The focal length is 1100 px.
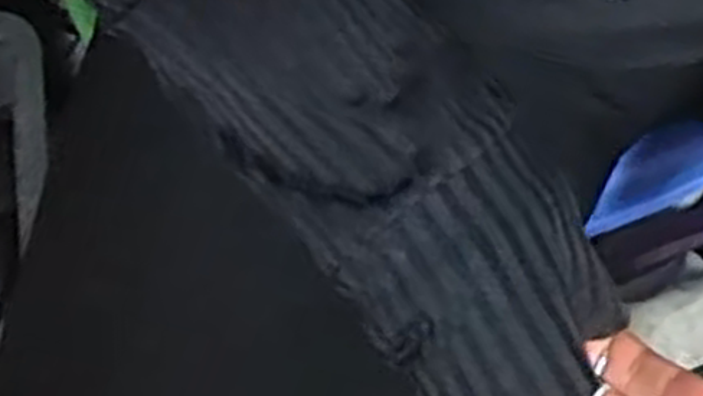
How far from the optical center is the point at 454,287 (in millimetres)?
327

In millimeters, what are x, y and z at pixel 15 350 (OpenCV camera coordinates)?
(-115, 52, 373)

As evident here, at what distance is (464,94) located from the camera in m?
0.343

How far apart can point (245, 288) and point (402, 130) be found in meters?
0.074

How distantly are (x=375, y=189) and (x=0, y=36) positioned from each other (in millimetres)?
312

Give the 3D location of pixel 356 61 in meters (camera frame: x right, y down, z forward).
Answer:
(0.002, -0.041, 0.338)

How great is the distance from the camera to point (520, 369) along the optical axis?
0.327 m

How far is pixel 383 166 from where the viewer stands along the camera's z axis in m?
0.331

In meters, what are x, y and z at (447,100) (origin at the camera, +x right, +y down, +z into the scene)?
(0.029, -0.030, 0.340)

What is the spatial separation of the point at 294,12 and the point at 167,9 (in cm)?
3.9

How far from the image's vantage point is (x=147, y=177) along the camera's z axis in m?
0.374

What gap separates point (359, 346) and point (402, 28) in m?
0.106

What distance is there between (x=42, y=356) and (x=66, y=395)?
0.019 m

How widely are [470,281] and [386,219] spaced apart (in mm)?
31

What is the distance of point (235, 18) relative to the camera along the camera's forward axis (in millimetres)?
334

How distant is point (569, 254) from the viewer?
13.87 inches

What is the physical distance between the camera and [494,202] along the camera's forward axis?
1.093 ft

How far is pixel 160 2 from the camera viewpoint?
338 millimetres
